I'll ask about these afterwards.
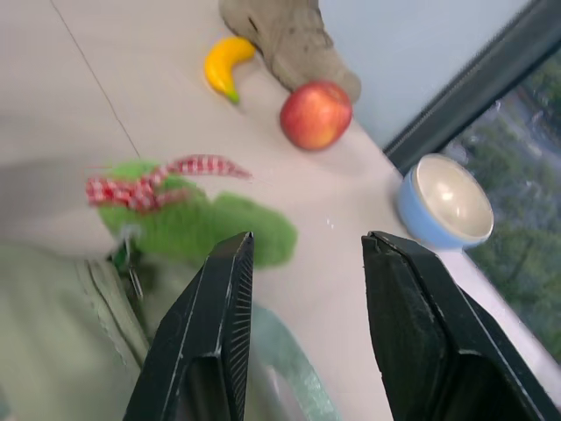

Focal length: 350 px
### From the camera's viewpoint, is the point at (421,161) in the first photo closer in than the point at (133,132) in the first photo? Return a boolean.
False

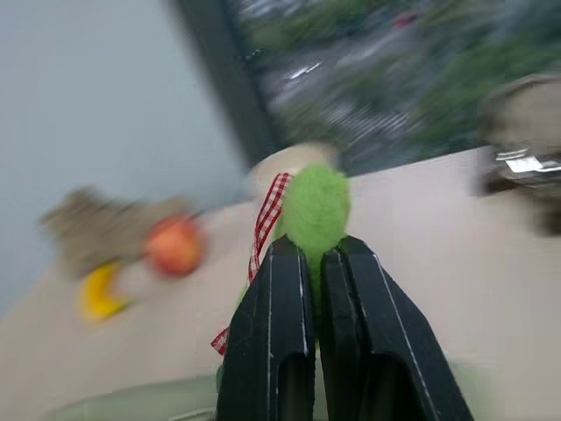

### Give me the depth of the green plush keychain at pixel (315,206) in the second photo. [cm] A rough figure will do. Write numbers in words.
Nine centimetres

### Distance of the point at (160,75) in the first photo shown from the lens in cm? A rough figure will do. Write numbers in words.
Forty centimetres

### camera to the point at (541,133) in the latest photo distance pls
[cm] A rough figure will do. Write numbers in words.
Thirty-six centimetres

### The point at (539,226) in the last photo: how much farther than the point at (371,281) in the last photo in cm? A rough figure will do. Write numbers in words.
Twenty-nine centimetres

